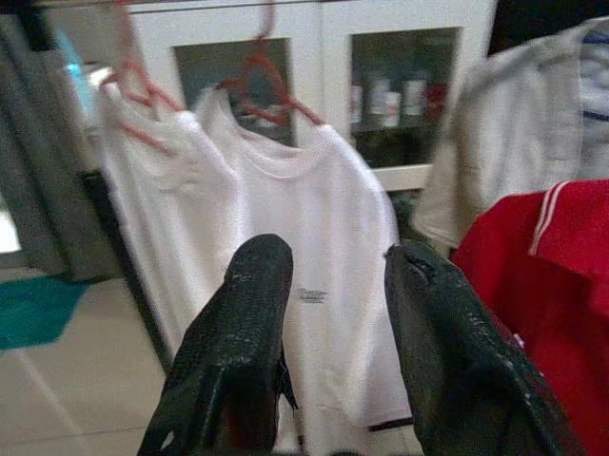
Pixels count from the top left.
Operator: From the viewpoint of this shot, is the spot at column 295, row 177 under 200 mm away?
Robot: No.
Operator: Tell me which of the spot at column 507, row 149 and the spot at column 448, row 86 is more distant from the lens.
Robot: It would be the spot at column 448, row 86.
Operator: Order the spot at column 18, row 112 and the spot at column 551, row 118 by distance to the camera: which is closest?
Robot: The spot at column 551, row 118 sits closer.
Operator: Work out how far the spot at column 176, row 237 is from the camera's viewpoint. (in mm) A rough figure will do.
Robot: Estimated at 387 mm.
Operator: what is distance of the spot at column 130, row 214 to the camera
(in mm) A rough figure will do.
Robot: 406 mm, roughly.
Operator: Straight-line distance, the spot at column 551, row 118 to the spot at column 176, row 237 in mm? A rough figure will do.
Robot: 460 mm or so.
